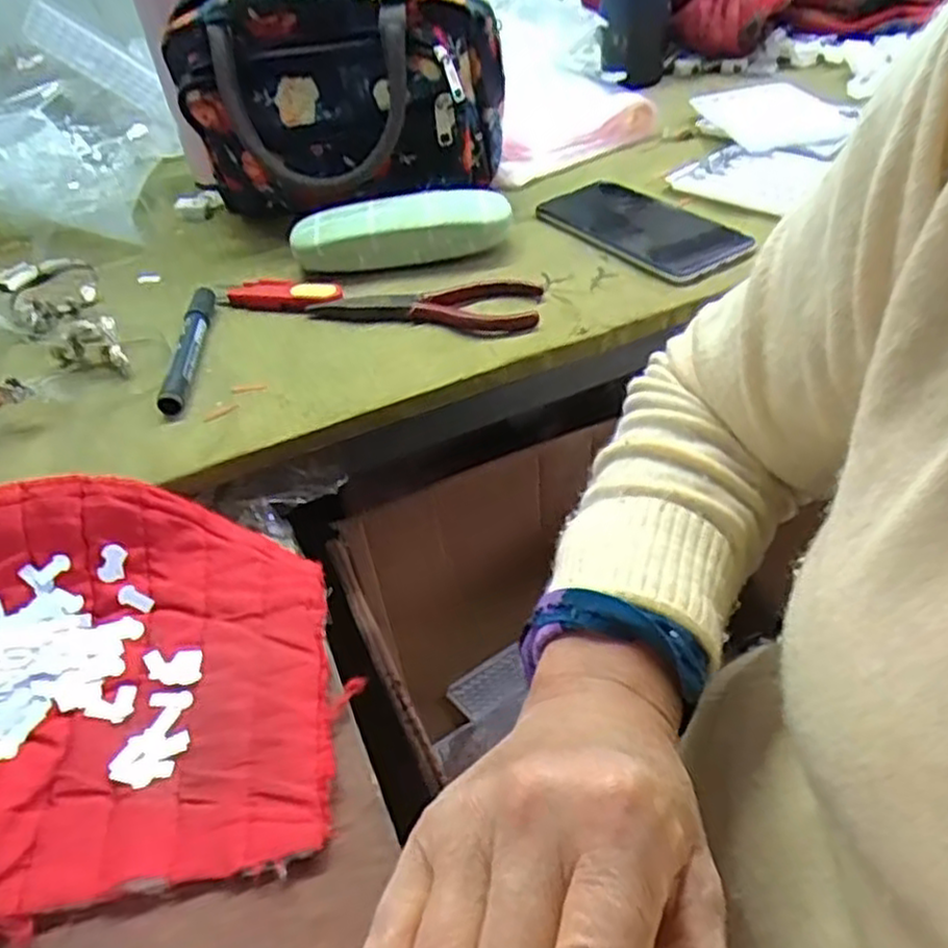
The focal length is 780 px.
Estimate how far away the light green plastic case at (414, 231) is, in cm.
55.9
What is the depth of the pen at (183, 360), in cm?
50.3
